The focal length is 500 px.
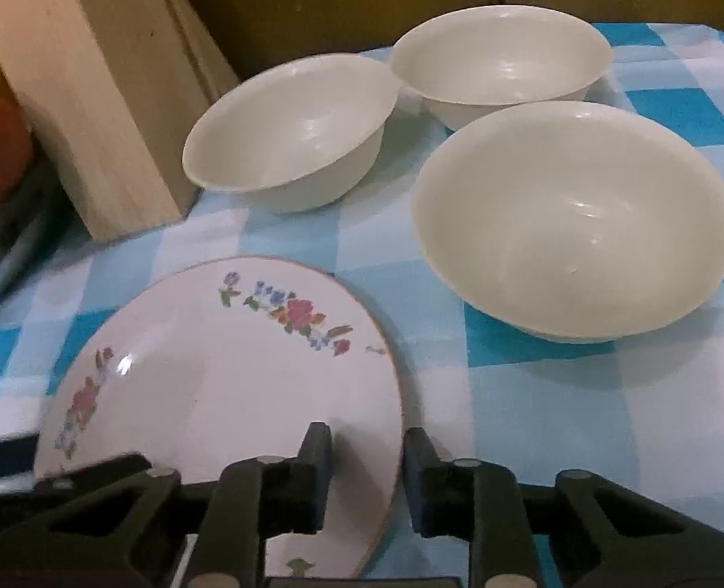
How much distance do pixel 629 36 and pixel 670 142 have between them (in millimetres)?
188

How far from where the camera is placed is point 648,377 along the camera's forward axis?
0.159 m

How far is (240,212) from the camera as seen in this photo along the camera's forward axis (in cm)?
27.1

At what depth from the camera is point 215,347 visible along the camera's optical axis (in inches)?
7.75

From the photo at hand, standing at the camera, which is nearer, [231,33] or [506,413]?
[506,413]

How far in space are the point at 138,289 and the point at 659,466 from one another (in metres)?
0.259

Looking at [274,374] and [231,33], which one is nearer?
[274,374]

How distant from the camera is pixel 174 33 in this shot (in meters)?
0.282

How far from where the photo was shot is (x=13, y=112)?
216 millimetres

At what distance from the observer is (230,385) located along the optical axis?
18.3 cm

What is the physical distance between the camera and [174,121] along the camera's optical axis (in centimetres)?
27.8

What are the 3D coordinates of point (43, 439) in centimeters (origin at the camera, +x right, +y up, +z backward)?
(-14.2, -6.3, -18.8)

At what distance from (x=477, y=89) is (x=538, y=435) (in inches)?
7.83

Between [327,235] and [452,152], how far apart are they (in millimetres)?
77

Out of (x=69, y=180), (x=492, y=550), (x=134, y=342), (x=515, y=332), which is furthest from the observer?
(x=69, y=180)

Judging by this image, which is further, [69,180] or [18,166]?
[69,180]

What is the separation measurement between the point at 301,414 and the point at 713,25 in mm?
406

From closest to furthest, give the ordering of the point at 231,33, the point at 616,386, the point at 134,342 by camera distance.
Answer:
the point at 616,386
the point at 134,342
the point at 231,33

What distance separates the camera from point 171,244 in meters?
0.274

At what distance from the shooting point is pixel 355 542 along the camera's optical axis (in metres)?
0.131

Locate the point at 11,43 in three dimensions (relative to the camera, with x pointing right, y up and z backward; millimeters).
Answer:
(-192, 141, -205)

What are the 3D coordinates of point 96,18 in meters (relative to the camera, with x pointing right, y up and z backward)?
(-0.135, 0.144, -0.208)

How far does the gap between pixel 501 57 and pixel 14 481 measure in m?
0.347
